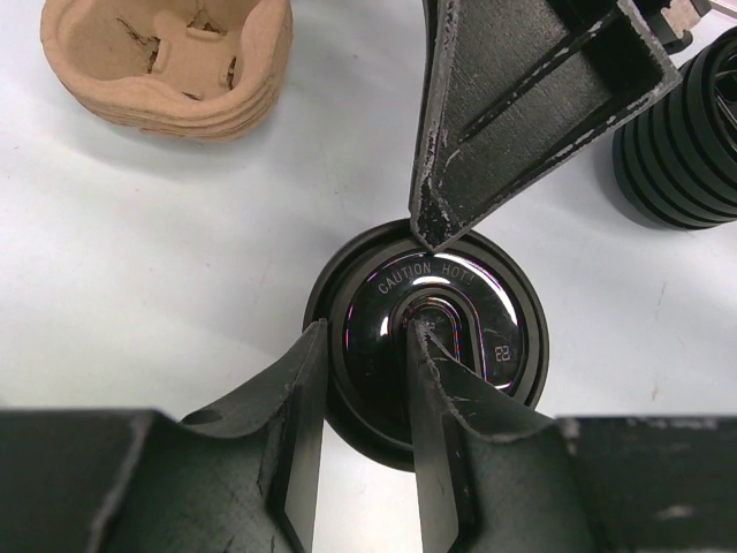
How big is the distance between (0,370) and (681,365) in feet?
1.242

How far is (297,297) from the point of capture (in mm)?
253

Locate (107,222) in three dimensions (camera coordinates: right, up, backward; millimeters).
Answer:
(-149, 32, -251)

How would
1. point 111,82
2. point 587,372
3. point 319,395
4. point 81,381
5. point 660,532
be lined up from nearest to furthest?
1. point 660,532
2. point 319,395
3. point 111,82
4. point 81,381
5. point 587,372

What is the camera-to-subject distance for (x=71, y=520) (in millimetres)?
30

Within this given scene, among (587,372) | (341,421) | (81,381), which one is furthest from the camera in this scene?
(587,372)

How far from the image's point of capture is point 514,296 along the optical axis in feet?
0.512

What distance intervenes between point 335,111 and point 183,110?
0.330 ft

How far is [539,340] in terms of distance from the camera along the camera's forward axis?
0.157 meters

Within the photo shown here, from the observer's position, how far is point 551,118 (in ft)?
0.434

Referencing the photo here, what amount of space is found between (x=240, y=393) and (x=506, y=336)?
0.096 meters

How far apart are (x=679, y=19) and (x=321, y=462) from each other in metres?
0.231

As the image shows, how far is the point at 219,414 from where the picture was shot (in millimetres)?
76

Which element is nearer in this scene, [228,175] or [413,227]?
[413,227]

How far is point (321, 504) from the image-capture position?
0.234 m

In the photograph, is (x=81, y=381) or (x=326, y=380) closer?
(x=326, y=380)

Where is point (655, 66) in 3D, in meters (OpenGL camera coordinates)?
(0.072, 0.054, -0.113)

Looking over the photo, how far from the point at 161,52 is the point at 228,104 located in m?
0.081

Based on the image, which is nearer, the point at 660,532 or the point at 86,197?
the point at 660,532

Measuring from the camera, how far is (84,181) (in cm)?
25.4

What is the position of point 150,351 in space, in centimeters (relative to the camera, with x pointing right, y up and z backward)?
(-12.0, -3.9, -24.1)

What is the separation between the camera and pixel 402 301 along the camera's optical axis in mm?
150

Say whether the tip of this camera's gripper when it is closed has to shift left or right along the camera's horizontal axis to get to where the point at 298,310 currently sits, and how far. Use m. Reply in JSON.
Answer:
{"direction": "left", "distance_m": 0.039}

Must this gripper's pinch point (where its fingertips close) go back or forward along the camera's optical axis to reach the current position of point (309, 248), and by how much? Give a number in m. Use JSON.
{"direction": "forward", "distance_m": 0.110}

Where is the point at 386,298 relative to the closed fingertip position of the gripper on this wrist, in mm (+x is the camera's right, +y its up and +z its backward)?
(6, 11, -1)

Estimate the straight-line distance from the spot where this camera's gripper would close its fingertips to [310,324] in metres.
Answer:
0.020

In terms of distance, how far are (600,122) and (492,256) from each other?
0.053 m
